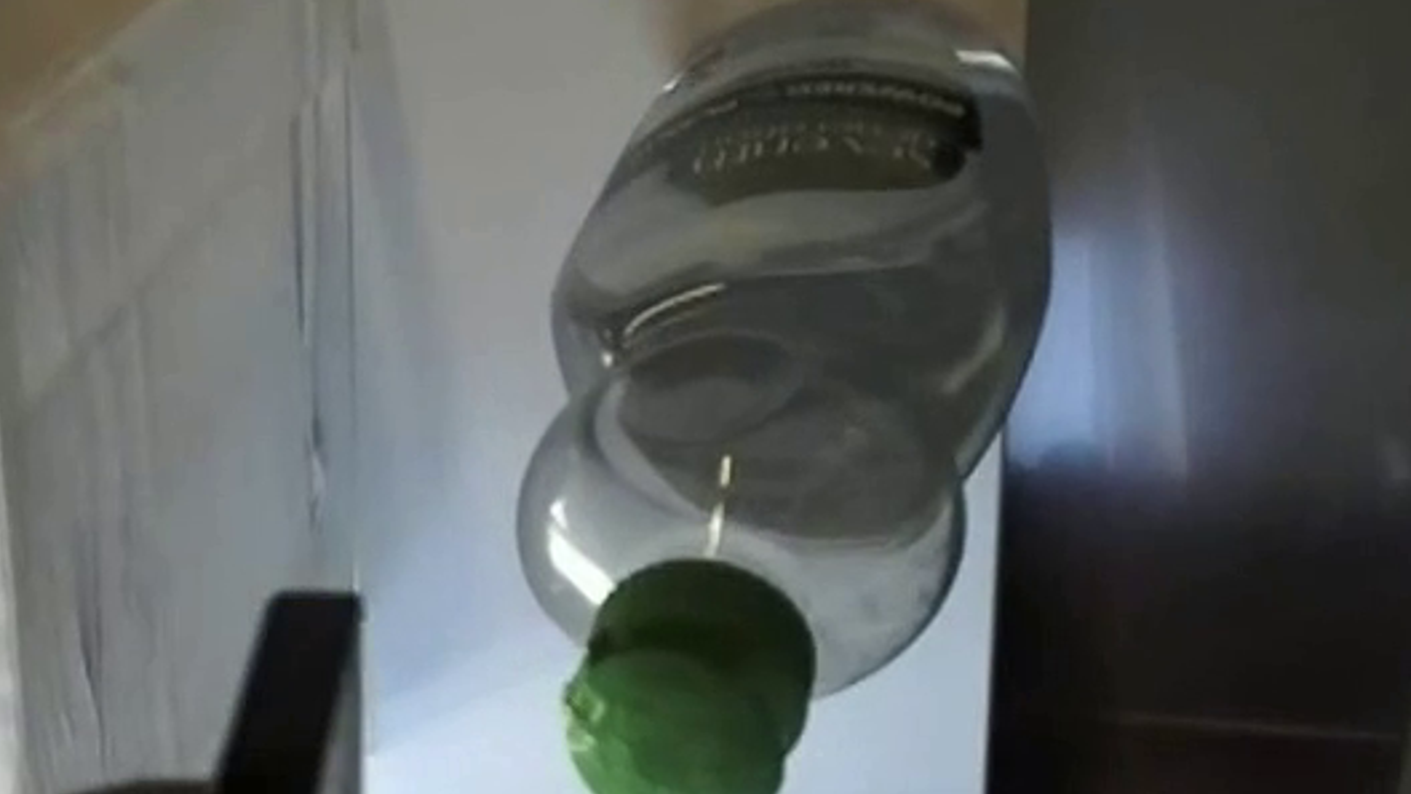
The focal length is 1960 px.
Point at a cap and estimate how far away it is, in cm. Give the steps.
Location: (685, 701)
Edge pixels: (587, 657), (796, 741)
Size in pixels = √((796 − 587)² + (741 − 657)²) = 225 px
Real size ≈ 2.9 cm
Distance from the camera = focal length × real size / size in pixels = 1960 × 2.9 / 225 = 25.3 cm
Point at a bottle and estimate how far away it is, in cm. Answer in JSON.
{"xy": [805, 274], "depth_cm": 30.9}
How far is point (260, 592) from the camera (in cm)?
47.5
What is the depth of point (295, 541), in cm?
49.8
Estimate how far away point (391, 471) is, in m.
0.513
